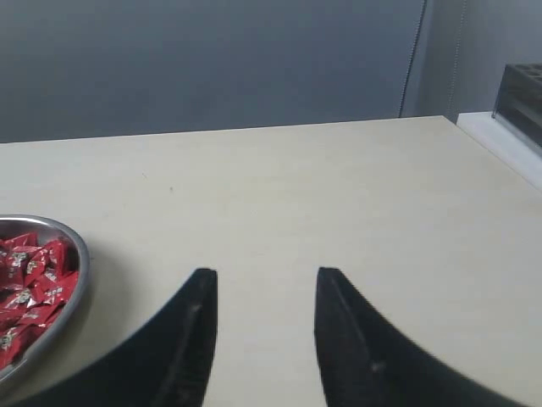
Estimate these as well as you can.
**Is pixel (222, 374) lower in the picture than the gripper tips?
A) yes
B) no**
A) yes

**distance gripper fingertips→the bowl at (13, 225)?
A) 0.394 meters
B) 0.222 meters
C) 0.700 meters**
A) 0.394 meters

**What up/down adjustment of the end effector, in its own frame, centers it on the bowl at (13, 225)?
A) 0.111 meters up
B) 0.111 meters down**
B) 0.111 meters down

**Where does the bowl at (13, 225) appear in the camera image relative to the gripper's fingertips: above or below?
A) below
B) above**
B) above

